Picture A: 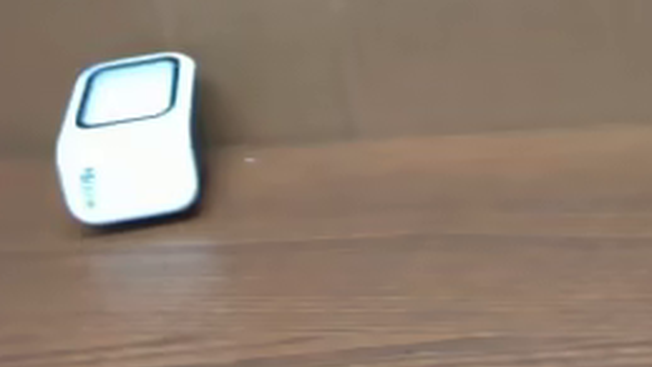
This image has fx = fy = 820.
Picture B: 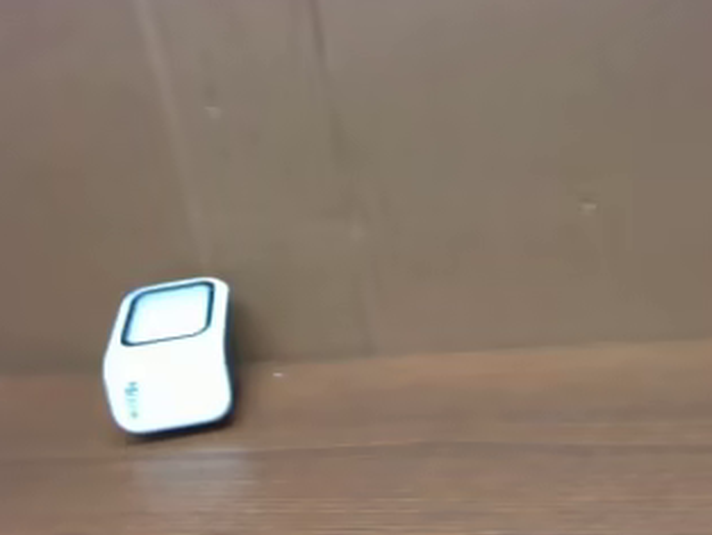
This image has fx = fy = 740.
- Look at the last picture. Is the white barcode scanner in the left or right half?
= left
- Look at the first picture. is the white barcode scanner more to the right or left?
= left
